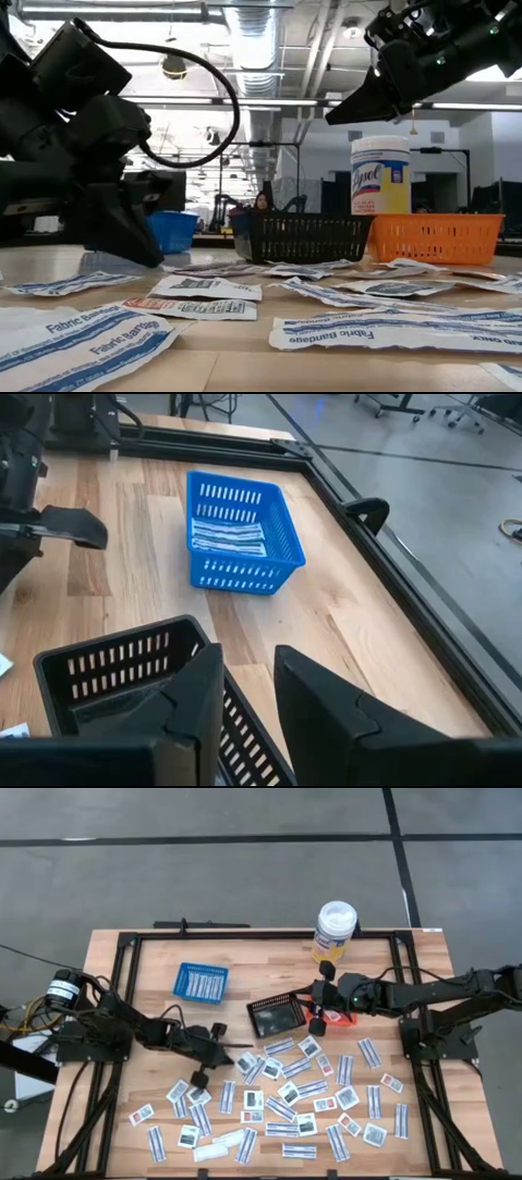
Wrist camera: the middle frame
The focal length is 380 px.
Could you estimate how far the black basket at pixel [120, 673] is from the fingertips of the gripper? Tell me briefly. 7.3 inches, roughly.
